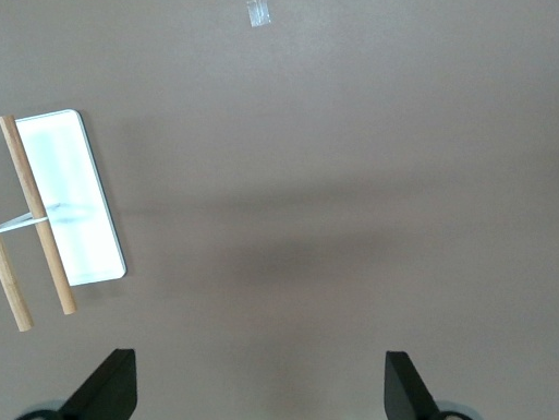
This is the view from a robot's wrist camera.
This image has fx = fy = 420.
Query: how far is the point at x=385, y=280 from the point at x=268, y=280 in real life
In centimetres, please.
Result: roughly 16.5 centimetres
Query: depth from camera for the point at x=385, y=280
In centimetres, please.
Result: roughly 59.6 centimetres
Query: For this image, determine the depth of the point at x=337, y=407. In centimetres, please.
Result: roughly 66.0 centimetres
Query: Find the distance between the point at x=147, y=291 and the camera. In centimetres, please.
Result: roughly 62.4 centimetres
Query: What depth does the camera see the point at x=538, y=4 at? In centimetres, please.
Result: roughly 48.7 centimetres
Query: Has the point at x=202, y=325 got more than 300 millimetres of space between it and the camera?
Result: yes
